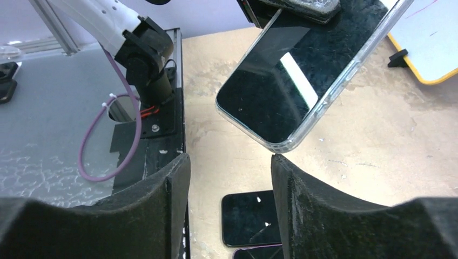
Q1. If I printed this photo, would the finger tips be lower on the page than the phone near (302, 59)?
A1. yes

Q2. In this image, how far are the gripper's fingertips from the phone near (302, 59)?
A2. about 76 millimeters

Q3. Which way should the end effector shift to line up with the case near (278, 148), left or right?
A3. right

